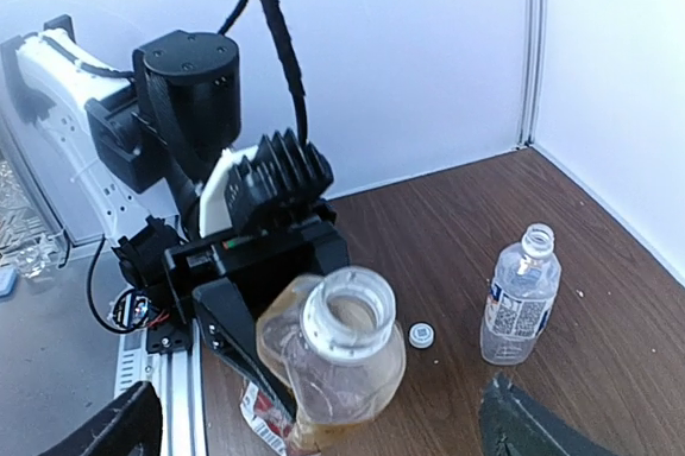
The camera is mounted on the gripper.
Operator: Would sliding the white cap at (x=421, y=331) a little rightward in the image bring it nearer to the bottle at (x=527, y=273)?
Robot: Yes.
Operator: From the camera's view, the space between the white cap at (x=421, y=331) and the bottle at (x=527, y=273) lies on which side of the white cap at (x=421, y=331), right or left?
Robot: Right.
